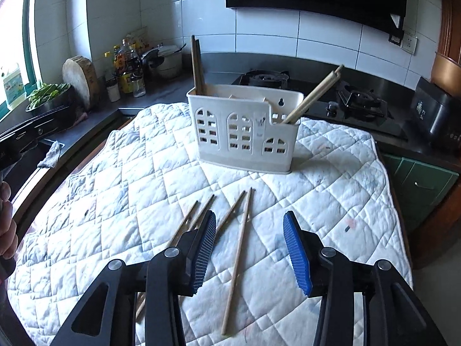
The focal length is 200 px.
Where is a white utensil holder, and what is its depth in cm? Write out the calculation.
Location: (240, 130)
Endpoints: (192, 121), (297, 133)
Span in the image = √((297 - 192)² + (133 - 121)²) = 106 px
Actual span ≈ 18.7 cm
Distance from the camera = focal length × actual span / span in the image = 200 × 18.7 / 106 = 35.3 cm
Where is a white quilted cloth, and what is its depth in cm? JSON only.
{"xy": [122, 208], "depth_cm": 29.7}
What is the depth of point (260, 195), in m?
0.333
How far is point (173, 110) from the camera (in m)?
0.577
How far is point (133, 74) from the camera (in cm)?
71.7
